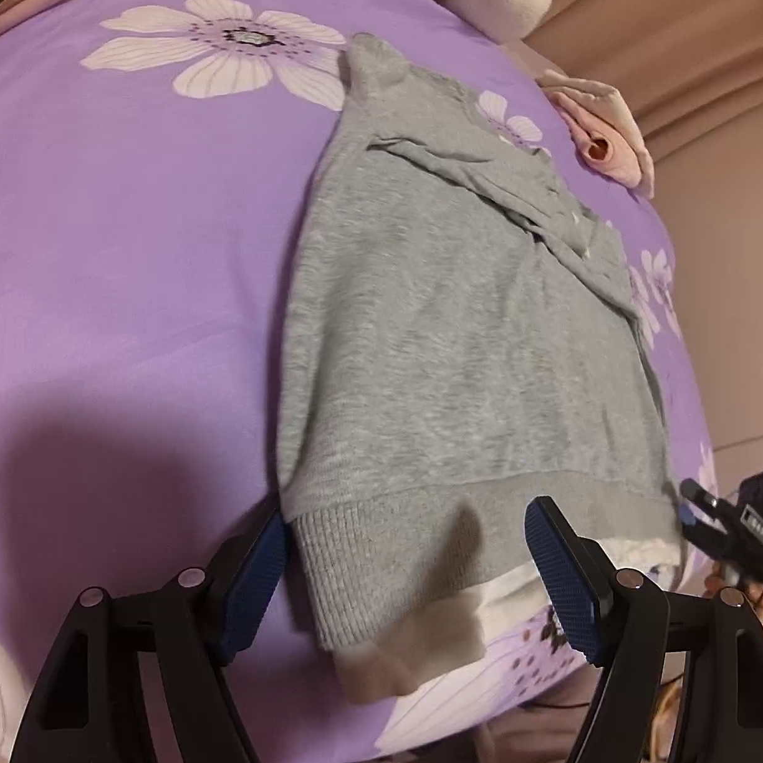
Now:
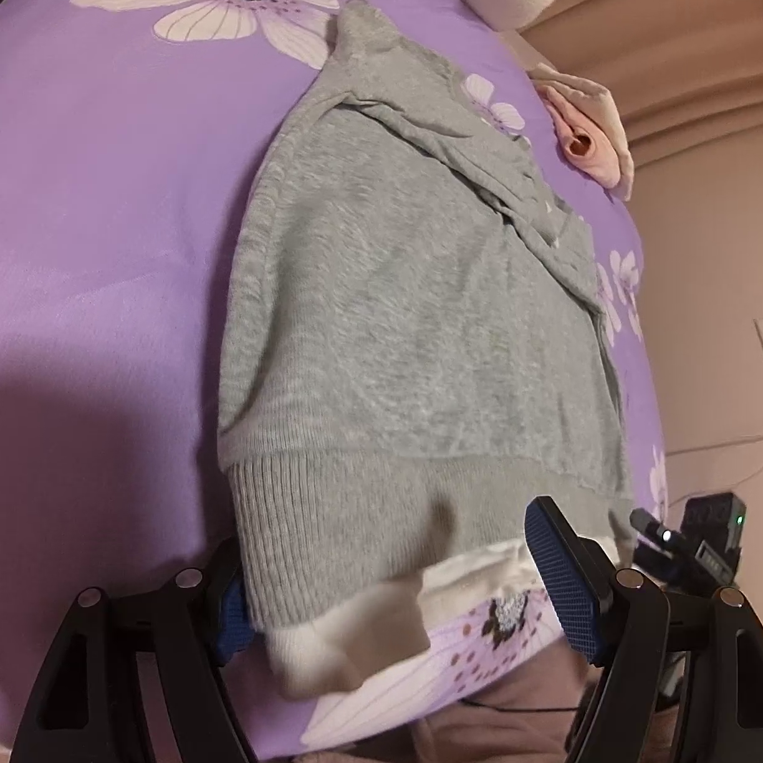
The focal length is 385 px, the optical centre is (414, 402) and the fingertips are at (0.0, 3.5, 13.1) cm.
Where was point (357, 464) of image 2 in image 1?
[402, 503]
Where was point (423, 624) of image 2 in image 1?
[482, 634]
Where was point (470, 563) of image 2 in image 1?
[528, 574]
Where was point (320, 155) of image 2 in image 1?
[355, 201]
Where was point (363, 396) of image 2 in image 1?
[421, 430]
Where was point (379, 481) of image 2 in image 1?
[428, 513]
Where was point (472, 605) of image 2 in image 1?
[531, 612]
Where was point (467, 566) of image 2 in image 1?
[525, 577]
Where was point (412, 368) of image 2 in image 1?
[462, 398]
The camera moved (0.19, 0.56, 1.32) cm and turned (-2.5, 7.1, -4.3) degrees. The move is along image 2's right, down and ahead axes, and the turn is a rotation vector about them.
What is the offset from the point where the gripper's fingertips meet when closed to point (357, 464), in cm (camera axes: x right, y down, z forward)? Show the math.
Same point in image 1: (402, 503)
Lens distortion: too large to triangulate
Estimated depth ≈ 11.2 cm
Right of the camera = (x - centre x) * depth / focal length = (357 - 414) * 11.2 / 385 = -1.7 cm
Down from the camera = (y - centre y) * depth / focal length = (464 - 402) * 11.2 / 385 = 1.8 cm
Offset = (right, down, depth) - fingertips = (-1.7, 1.8, 11.2) - (0.0, 3.5, 13.1) = (-1.7, -1.7, -1.9) cm
Between the fingers? no
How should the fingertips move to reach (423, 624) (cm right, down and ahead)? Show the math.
Same point in image 1: (482, 634)
Lens distortion: too large to triangulate
Estimated depth ≈ 11.6 cm
Right of the camera ≈ 0.3 cm
Down from the camera ≈ 7.6 cm
Offset = (right, down, depth) - fingertips = (0.3, 7.6, 11.6) - (0.0, 3.5, 13.1) = (0.3, 4.1, -1.5) cm
Between the fingers? no
